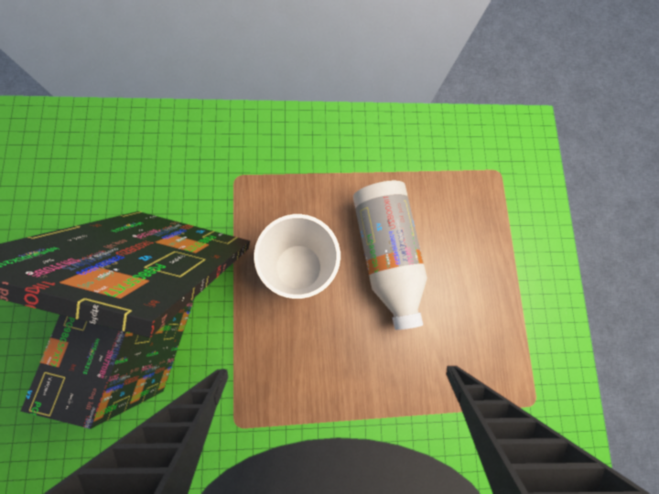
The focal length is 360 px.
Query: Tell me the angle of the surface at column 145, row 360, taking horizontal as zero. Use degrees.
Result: 90
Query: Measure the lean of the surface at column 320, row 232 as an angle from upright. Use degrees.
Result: 9
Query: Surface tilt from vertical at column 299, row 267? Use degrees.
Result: 90
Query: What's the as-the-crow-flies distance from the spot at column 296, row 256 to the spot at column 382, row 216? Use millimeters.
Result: 111
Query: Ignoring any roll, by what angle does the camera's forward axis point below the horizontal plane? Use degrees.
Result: 78
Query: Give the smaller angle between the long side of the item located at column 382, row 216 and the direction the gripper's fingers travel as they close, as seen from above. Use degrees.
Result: 80
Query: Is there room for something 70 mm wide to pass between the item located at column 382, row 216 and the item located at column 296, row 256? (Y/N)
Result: N
